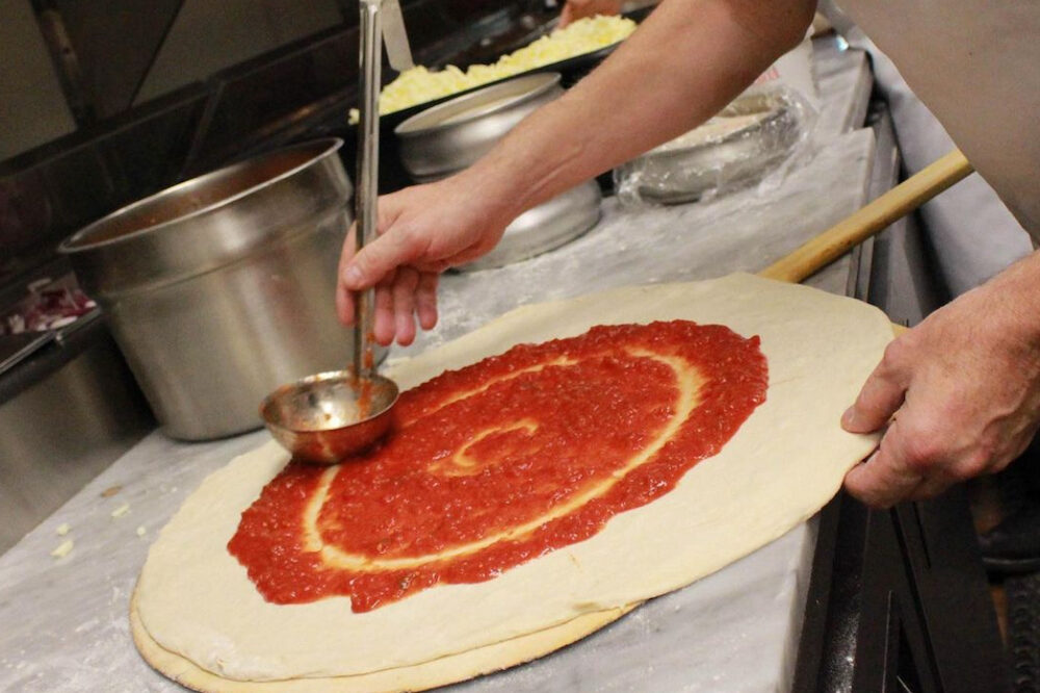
> Please report the distance between the lens and the stainless steel pot @ (225, 285). Answer in cm.
105.9 centimetres
> is the camera less than 50 centimetres away from the pizza dough @ (567, 576)
Yes or no?
no
> Pixel (208, 347) — depth (cm)?
107.1 centimetres
> How far is pixel (969, 118) from where the picture was taken (cm)?
95.1 centimetres
> In three-dimensional space, how far apart are the stainless steel pot @ (225, 285) and pixel (969, 118) (cm)?
50.0 centimetres
